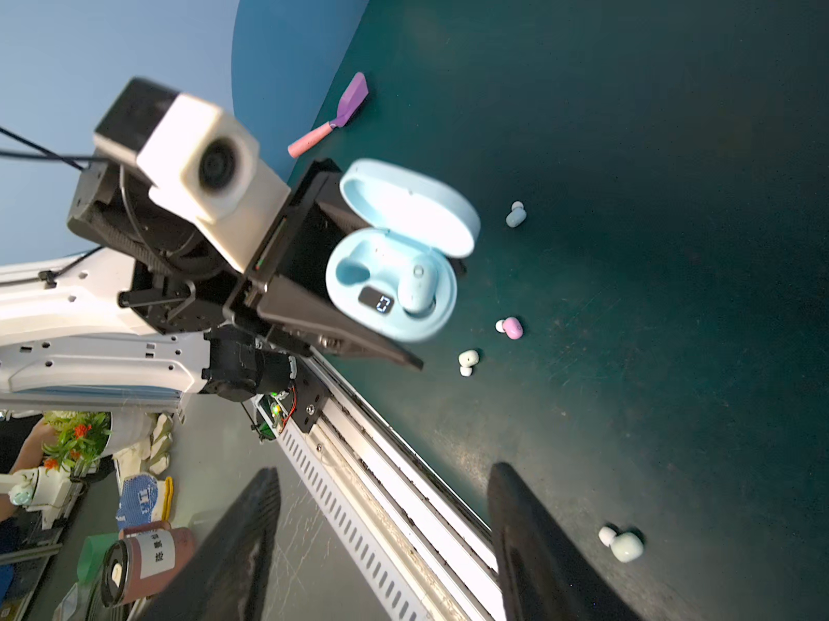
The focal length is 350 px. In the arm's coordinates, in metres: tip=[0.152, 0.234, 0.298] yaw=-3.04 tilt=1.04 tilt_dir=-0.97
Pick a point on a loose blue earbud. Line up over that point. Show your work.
Loose blue earbud: pixel (515, 216)
Where the gripper would land: (578, 448)
Offset right in the picture ≈ -0.013 m
Offset up in the picture ≈ 0.219 m
Picture right, in the arm's axes = (cos(yaw), sin(yaw)) = (cos(-3.04), sin(-3.04)) = (-0.995, -0.101)
Picture up, in the arm's axes = (-sin(yaw), cos(yaw)) = (0.101, -0.995)
Move = offset right × picture right + offset up × picture up = -0.013 × (-0.995, -0.101) + 0.219 × (0.101, -0.995) = (0.035, -0.217) m
Goal = tip + move = (0.152, 0.234) + (0.035, -0.217) = (0.187, 0.017) m
Length of the move = √(0.035² + (-0.217)²) = 0.220 m
Lined up already (within 0.02 m)? 0.220 ≥ 0.02, so no
